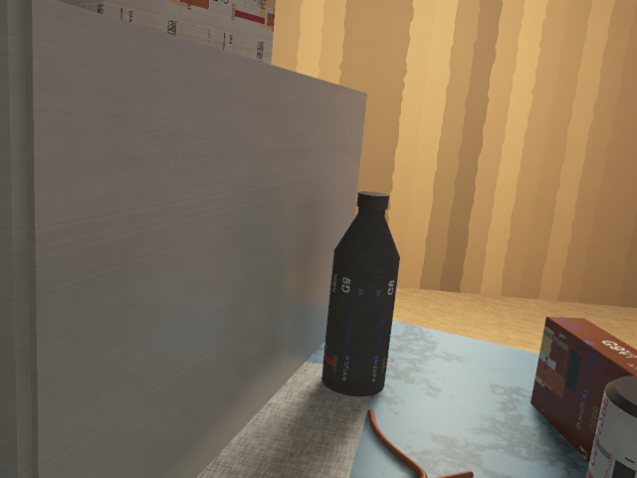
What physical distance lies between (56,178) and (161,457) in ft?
0.661

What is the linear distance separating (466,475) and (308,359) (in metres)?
0.233

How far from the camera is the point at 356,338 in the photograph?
53.6cm

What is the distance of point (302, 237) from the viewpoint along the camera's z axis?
54.3cm

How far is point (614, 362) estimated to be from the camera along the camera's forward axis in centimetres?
44.7

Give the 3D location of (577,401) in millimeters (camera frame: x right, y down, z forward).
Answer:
(225, 141, 490)

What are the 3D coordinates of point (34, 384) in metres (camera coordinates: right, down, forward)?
(-0.124, 0.064, 0.246)

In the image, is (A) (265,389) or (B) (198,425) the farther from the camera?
(A) (265,389)

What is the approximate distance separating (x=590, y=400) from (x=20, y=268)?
0.443m

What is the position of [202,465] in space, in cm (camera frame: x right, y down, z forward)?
(-8.5, 16.6, 41.2)

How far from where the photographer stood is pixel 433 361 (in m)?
0.648

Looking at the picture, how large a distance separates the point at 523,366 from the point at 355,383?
23.1cm

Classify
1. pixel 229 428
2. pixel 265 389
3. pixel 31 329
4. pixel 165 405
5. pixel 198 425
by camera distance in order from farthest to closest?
pixel 265 389 > pixel 229 428 > pixel 198 425 > pixel 165 405 > pixel 31 329

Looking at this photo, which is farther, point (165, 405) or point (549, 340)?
point (549, 340)

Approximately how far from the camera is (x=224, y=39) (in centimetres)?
46.2

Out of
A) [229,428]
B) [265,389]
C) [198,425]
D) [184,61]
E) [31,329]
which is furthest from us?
[265,389]

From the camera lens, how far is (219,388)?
1.377ft

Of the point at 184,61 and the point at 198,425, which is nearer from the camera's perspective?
the point at 184,61

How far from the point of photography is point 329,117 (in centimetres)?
56.8

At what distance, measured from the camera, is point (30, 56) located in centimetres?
21.7

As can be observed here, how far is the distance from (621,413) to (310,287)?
13.08 inches

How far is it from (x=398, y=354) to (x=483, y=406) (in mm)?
132

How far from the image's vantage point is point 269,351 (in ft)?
1.660
